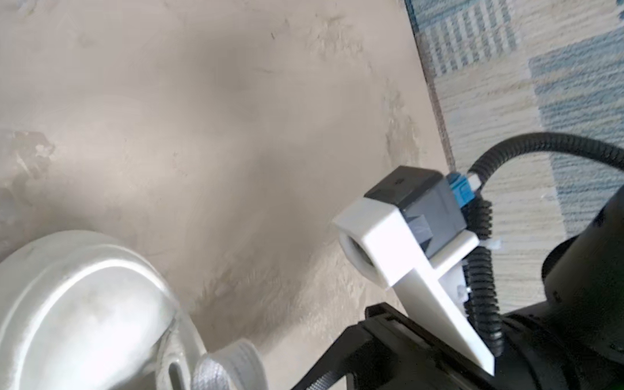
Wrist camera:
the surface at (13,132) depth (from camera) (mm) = 159
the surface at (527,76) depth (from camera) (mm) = 539
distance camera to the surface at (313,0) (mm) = 364
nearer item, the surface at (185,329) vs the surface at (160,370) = surface at (160,370)
